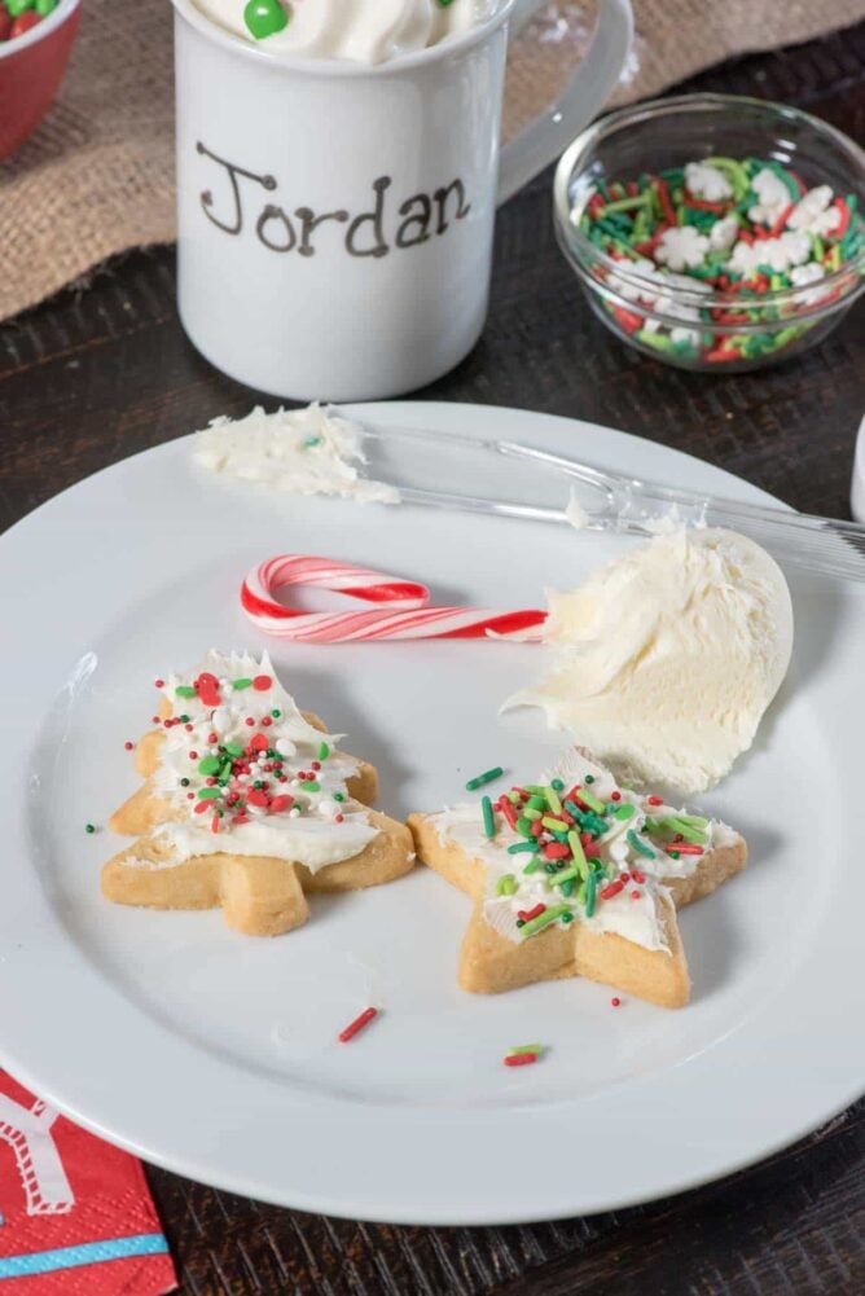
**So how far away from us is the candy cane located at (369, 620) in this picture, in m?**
In camera coordinates, the candy cane located at (369, 620) has a depth of 0.624 metres.

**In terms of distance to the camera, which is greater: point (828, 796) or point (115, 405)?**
Depth comparison of point (828, 796) and point (115, 405): the farther is point (115, 405).

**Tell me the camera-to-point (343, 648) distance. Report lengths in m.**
Point (343, 648) sits 0.628 metres from the camera.

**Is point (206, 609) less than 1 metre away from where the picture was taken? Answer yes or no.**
yes

